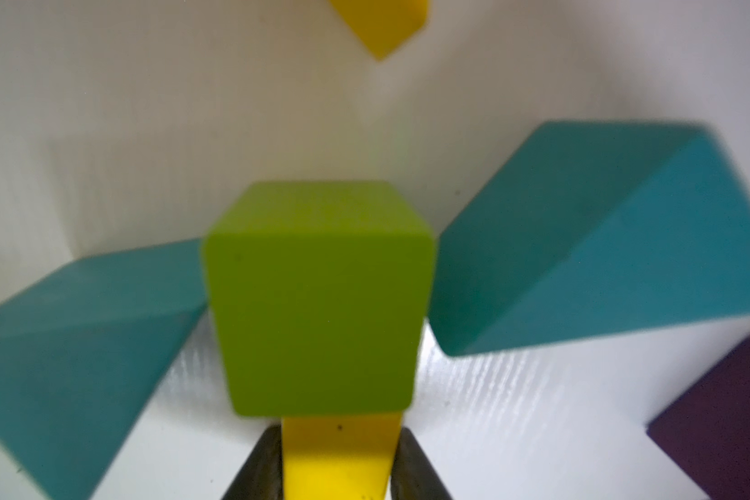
1. Left or right: where is the small wedge-shaped building block at pixel (613, 235) relative to the jaws?
Right.
2. Work out how far the gripper fingertips are from the yellow bar at pixel (337, 452).
Approximately 1.9 centimetres.
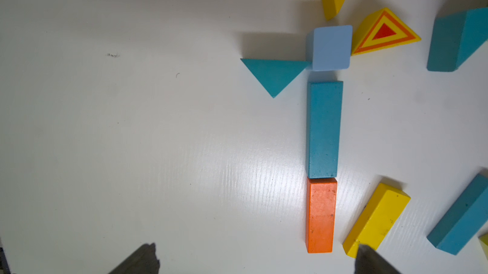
3. Left or right: where is the small wedge-shaped building block at pixel (388, 201) relative to the jaws?
Right.
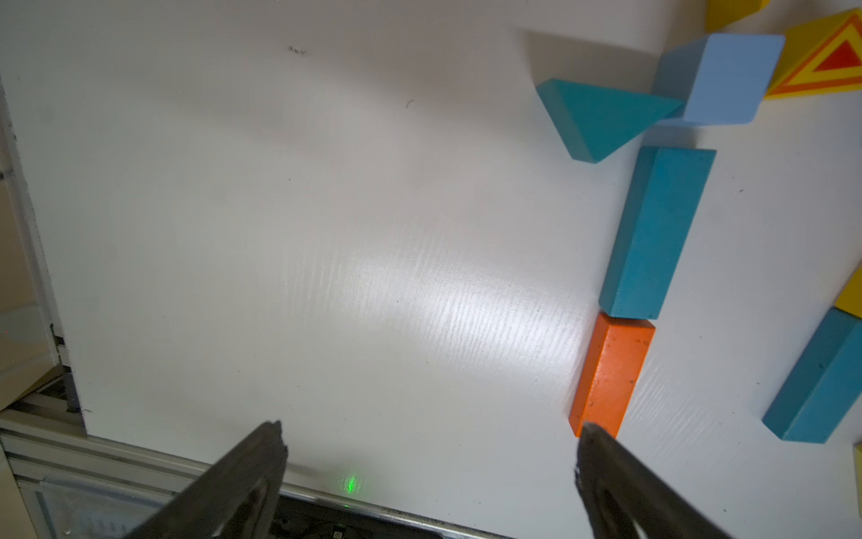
4. Left or right: where is the orange bar at pixel (621, 339) relative to the jaws?
Right.
